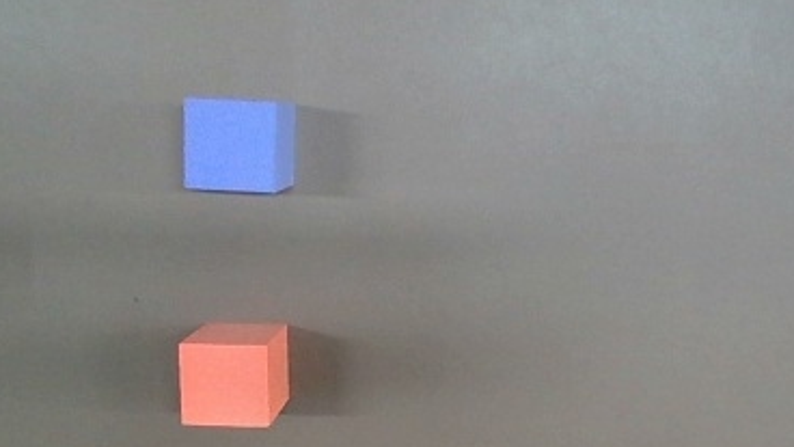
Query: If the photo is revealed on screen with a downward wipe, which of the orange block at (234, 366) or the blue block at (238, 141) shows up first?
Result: the blue block
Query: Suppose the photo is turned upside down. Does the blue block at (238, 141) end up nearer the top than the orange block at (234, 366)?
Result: no
